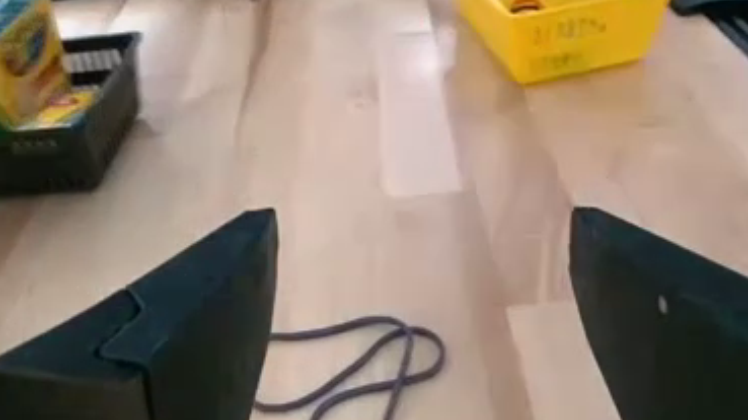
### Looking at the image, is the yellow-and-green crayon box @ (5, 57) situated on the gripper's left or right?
I'm going with left.

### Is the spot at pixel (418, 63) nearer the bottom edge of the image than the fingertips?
No.

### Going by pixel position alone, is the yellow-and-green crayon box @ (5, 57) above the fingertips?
Yes.

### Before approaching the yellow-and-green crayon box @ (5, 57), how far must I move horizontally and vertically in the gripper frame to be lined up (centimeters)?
Move 20.5 centimeters left and 2.8 centimeters down.

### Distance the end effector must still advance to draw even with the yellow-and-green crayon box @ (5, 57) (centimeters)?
Roughly 24.3 centimeters.

